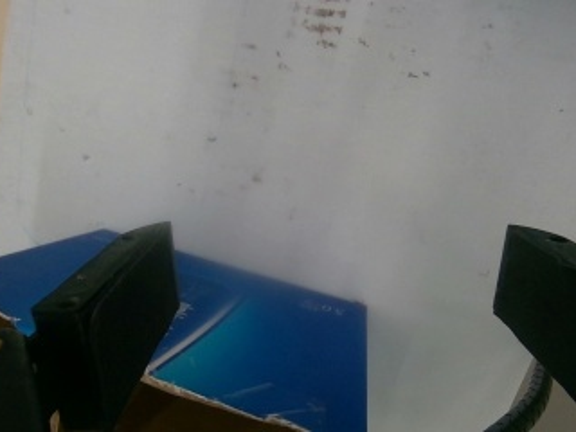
the box at (276,351) camera range: 231 millimetres
the box at (276,351)–pixel (234,29) distance: 240 millimetres
nearer the camera, pixel (276,402) or pixel (85,150): pixel (276,402)
d(pixel (251,269), pixel (522,94)): 249 millimetres
camera range to pixel (522,94): 276 millimetres
pixel (405,360) depth value: 327 millimetres
line length pixel (276,402) to pixel (314,114): 207 millimetres
pixel (234,29) depth estimate: 305 millimetres
